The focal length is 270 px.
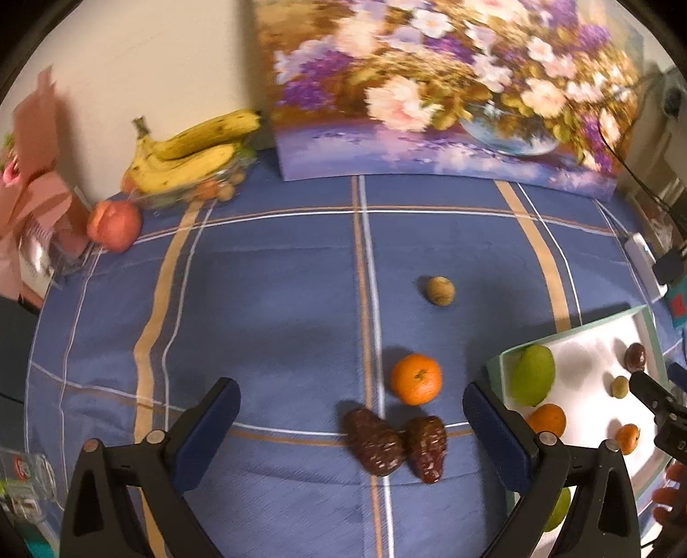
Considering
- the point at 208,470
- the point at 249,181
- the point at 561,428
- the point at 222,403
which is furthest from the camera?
the point at 249,181

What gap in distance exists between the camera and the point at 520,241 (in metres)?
0.258

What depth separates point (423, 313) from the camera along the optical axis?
0.742 feet

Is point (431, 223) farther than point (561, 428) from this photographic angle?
Yes

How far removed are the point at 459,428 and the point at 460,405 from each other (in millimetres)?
19

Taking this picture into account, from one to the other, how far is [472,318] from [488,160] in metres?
0.227

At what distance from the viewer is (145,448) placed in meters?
0.051

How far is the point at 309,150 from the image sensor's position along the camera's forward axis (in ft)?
0.986

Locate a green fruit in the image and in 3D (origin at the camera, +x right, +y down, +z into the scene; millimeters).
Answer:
(533, 375), at (146, 71, 158)

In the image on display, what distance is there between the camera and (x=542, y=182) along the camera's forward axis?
30.9 cm

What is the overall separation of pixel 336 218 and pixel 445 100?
0.642 ft

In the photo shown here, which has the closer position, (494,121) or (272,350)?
(272,350)

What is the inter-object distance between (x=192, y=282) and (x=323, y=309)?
5.85 inches

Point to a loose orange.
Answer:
(416, 379)

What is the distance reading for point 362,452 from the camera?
0.153 m

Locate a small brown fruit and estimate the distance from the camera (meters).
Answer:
(439, 291), 0.217 meters

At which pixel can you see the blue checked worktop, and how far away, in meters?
(266, 308), 0.237 meters

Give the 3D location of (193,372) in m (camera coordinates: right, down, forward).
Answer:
(-0.139, 0.083, 0.209)

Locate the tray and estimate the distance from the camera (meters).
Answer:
(502, 365), 0.170 meters

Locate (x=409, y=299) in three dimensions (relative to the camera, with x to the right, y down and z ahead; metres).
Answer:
(0.059, 0.018, 0.234)

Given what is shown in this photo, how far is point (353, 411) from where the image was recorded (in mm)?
178

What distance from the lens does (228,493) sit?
0.502 ft
